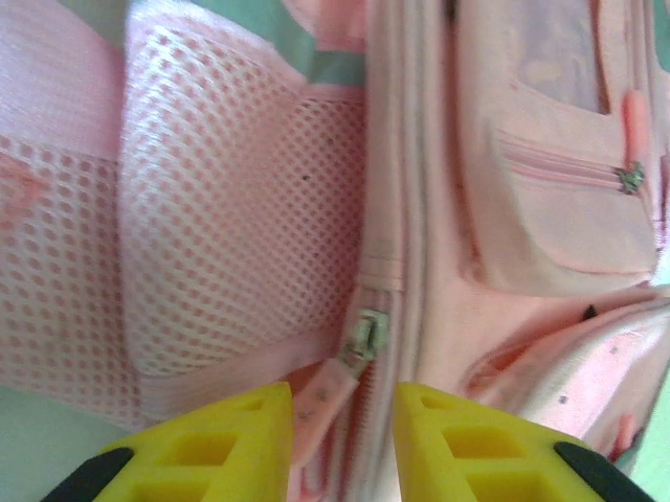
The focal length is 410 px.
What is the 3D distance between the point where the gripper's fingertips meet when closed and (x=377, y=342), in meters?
0.017

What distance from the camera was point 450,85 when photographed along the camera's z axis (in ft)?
0.353

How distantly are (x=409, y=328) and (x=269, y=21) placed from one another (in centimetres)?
7.9

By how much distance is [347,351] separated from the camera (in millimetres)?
102

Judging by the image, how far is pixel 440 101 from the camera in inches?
4.13

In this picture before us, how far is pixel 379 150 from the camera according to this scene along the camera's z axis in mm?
101

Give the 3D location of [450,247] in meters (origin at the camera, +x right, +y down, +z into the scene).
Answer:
(0.031, -0.001, 0.111)

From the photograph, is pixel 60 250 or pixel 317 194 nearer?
pixel 60 250

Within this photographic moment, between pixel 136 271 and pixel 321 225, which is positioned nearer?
pixel 136 271

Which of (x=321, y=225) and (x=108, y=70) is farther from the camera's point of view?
(x=321, y=225)

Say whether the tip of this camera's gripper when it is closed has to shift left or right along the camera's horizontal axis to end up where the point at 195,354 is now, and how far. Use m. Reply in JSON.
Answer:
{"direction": "left", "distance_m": 0.032}

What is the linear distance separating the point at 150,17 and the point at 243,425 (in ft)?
0.259

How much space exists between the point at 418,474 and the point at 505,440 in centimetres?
1.6

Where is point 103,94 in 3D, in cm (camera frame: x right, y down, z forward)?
(-4.7, -3.2, 8.3)

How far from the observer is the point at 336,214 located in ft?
0.364

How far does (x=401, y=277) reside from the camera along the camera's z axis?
4.01 inches

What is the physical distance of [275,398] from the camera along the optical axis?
8.2 cm

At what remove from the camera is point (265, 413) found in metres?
0.076

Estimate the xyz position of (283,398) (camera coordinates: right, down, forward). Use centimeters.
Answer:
(-1.1, 3.0, 8.3)

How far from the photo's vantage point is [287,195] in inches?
4.08

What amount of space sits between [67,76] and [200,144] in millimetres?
28

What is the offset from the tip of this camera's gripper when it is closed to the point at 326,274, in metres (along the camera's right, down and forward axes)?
(-0.004, -0.028, 0.019)

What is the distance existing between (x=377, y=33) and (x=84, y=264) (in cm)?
8.4

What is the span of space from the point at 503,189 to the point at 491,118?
0.063ft
